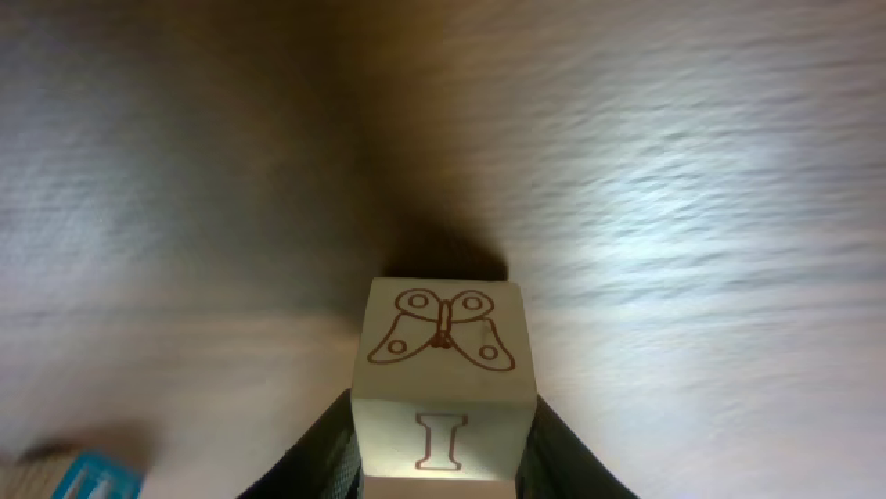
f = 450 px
**Question:** What do the fingertips have to move, sideways, up/down and forward/back, to reach the butterfly block, in cm? Reply in plain English.
**Answer:** From the current fingertip position, the butterfly block is reached by moving 0.1 cm right, 1.8 cm up and 1.4 cm back.

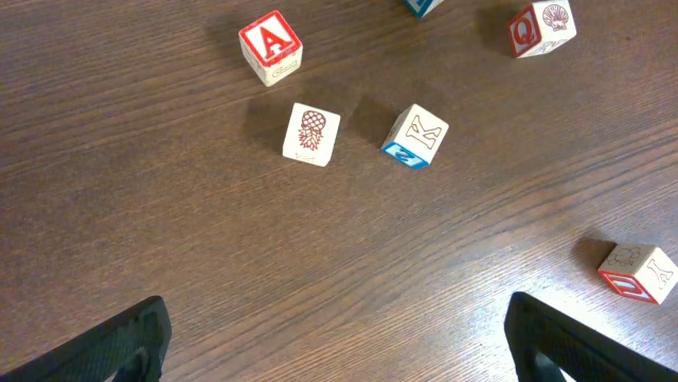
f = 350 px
**Question:** What do the fingertips have to move, sideways, up/down and forward/back, to reach the butterfly block at [271, 46], in cm? Reply in plain English.
**Answer:** From the current fingertip position, the butterfly block at [271, 46] is reached by moving 4.3 cm left, 5.9 cm up and 16.6 cm forward.

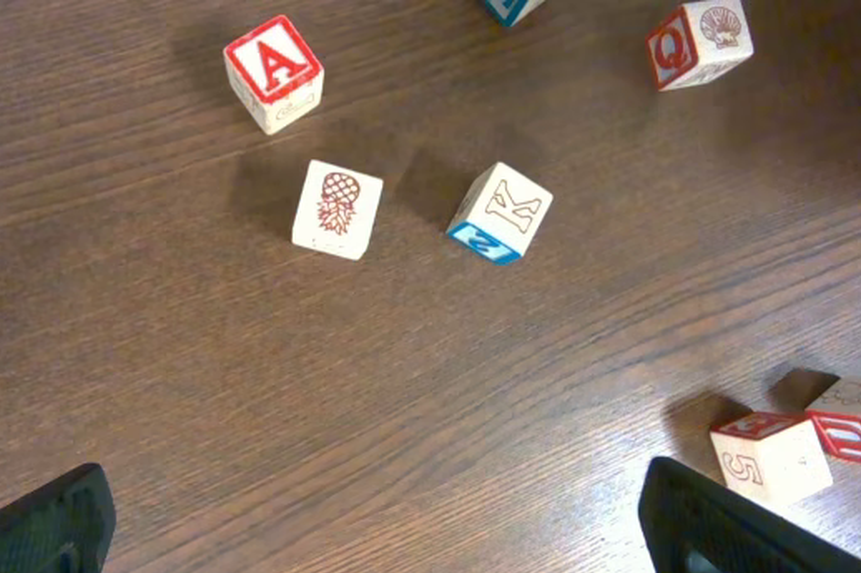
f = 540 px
**Question:** What do the fingertips have to move, sideways, up/down and forward/back, to reach the butterfly block at [273, 67], in cm? Reply in plain English.
**Answer:** From the current fingertip position, the butterfly block at [273, 67] is reached by moving 4.3 cm left, 6.1 cm up and 16.7 cm forward.

